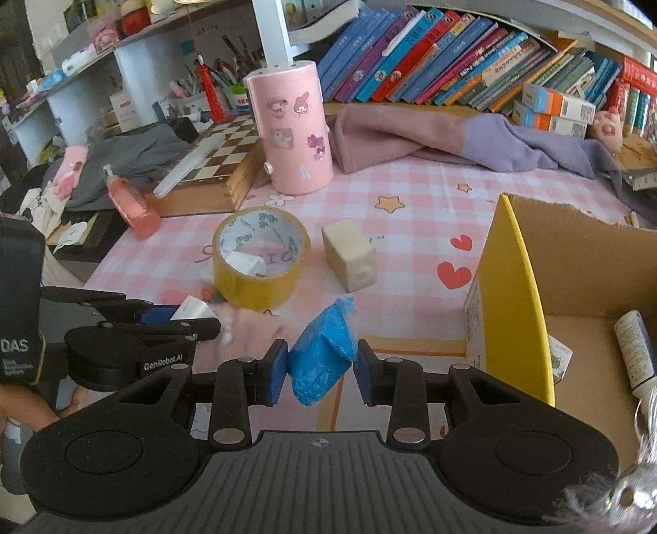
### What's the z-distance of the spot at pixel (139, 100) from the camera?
58.2 centimeters

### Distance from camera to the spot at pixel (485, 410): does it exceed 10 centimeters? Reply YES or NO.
NO

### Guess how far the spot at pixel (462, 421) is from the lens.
6.3 centimeters

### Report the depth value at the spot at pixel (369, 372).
9.7 centimeters

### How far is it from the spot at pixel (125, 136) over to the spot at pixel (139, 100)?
14.9 centimeters

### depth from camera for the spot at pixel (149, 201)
38.2 centimeters

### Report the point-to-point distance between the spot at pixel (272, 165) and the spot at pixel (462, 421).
36.5 centimeters

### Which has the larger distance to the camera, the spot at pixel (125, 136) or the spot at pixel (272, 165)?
the spot at pixel (125, 136)

